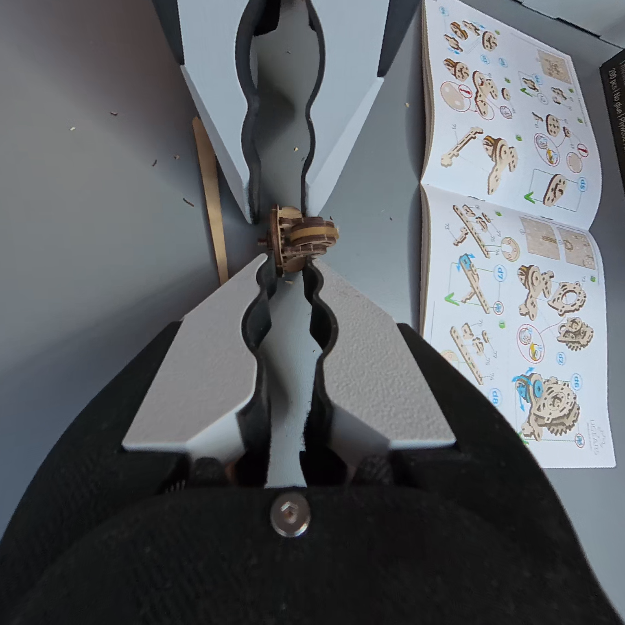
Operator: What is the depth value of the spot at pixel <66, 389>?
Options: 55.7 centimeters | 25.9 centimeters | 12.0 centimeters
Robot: 12.0 centimeters
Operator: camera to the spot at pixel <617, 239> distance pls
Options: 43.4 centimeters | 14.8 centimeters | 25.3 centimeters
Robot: 25.3 centimeters
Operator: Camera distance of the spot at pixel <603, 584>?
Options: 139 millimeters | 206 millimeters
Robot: 206 millimeters
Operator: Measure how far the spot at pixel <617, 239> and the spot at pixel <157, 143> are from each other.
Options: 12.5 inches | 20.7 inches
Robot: 12.5 inches
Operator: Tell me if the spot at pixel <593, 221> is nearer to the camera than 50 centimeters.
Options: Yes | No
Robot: Yes
